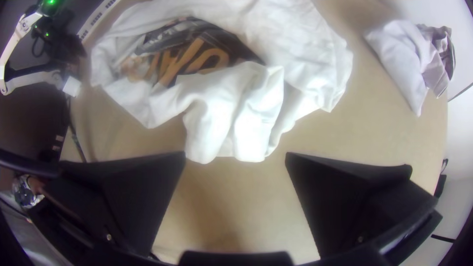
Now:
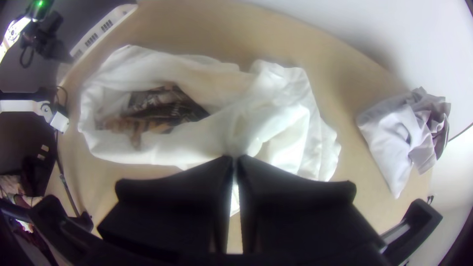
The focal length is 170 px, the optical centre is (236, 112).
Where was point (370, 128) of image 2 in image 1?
[377, 35]
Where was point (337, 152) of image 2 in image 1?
[350, 56]
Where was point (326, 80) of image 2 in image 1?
[329, 6]
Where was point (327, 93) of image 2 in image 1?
[331, 15]
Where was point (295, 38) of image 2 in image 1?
out of view
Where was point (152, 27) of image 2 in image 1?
out of view
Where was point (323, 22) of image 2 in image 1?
out of view
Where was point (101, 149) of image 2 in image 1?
[114, 79]
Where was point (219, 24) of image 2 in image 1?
out of view
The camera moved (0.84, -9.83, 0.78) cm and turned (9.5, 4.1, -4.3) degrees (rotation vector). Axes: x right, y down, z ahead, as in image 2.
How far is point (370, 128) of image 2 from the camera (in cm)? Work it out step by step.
Same point in image 1: (377, 35)
Lens distortion: too large to triangulate
Depth by eye ≈ 20.0 cm
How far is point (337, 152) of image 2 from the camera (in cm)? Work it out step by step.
Same point in image 1: (350, 56)
Lens distortion: too large to triangulate
Depth by eye ≈ 22.2 cm
